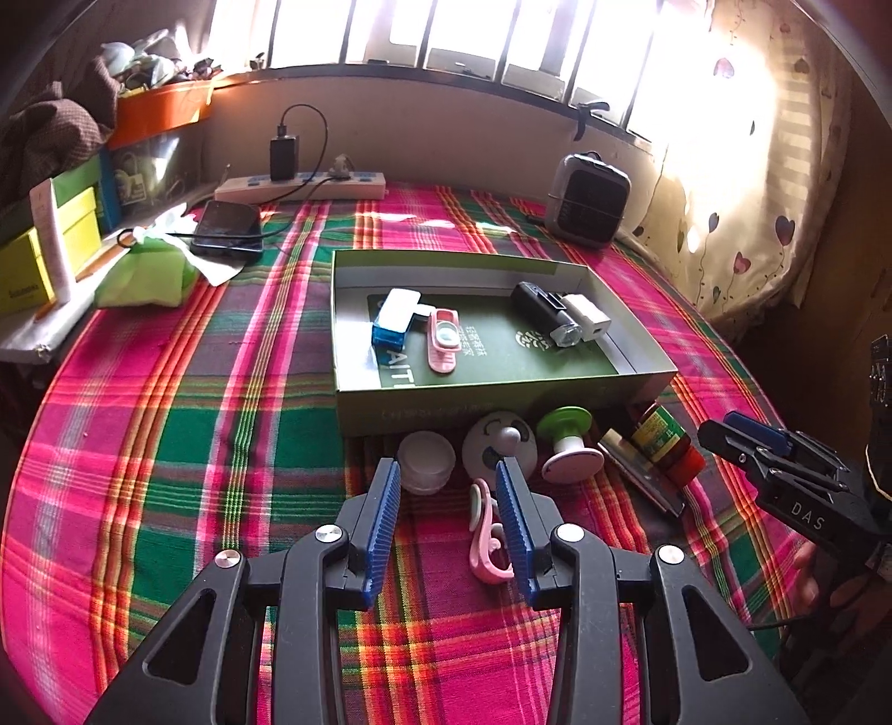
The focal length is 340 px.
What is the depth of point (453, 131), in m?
0.493
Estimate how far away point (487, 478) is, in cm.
16.0
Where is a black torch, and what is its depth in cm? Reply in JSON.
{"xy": [543, 315], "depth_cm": 26.0}
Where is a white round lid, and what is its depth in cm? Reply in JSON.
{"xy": [425, 469], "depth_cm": 15.0}
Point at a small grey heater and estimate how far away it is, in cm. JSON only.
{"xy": [588, 198], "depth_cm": 40.8}
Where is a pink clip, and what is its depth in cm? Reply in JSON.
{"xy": [443, 341], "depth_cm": 20.4}
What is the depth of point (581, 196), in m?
0.407
